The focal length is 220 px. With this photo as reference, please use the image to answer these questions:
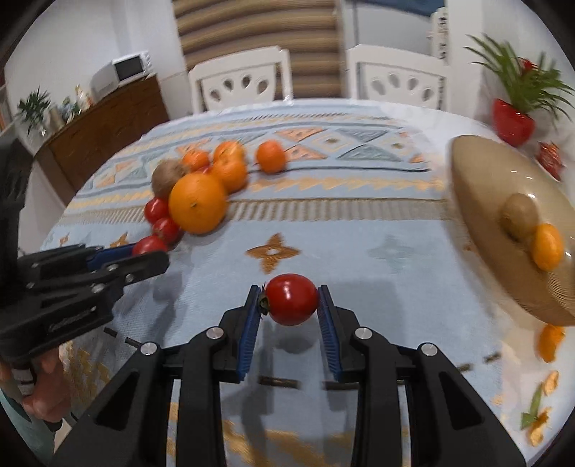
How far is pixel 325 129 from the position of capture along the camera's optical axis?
32.1 cm

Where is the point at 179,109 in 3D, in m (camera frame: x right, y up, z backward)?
(-1.014, 1.194, -1.645)

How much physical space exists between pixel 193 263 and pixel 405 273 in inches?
7.07

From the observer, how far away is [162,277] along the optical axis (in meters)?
0.18

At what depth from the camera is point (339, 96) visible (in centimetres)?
145.8

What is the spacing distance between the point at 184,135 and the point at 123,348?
41.5 centimetres

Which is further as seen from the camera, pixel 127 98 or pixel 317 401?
pixel 127 98

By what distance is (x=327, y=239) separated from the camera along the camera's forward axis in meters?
0.19

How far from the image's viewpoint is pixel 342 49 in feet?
3.00

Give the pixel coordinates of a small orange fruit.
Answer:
(547, 246)

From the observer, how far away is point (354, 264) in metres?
0.17

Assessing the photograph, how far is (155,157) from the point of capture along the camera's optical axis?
36.3 centimetres

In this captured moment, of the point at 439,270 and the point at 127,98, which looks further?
the point at 127,98

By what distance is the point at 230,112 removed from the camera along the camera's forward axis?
50.0cm

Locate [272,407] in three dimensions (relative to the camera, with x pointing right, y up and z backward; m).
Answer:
(-0.009, -0.102, -0.104)

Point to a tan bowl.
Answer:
[478, 200]

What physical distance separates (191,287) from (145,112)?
1779 mm

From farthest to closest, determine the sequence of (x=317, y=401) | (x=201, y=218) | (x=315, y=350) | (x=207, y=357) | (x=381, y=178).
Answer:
(x=381, y=178), (x=201, y=218), (x=315, y=350), (x=317, y=401), (x=207, y=357)

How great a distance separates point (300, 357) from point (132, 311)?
15.2cm
